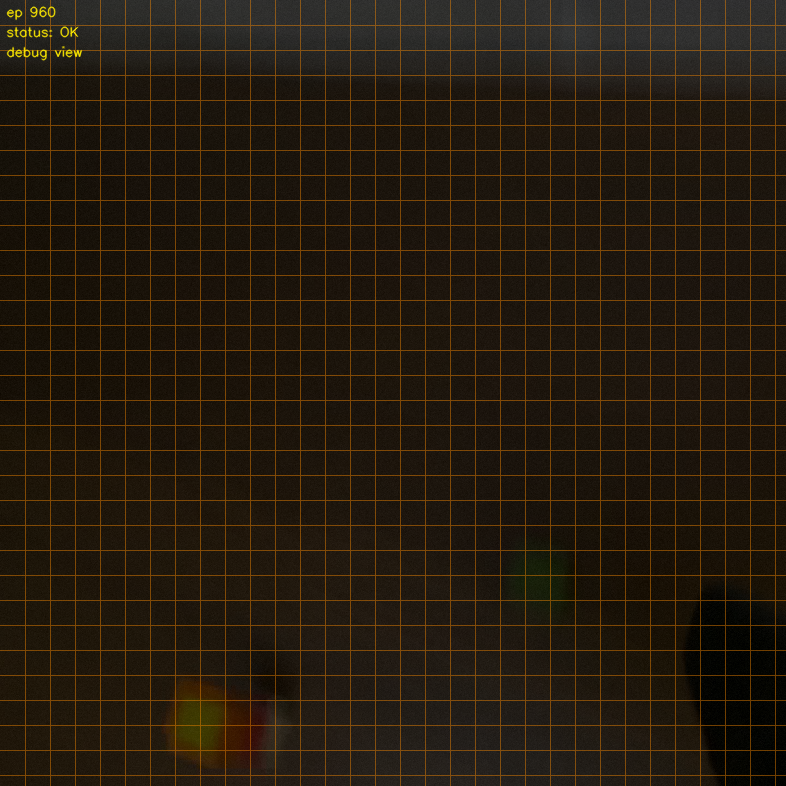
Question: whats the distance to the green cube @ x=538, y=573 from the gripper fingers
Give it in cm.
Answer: 29.5 centimetres

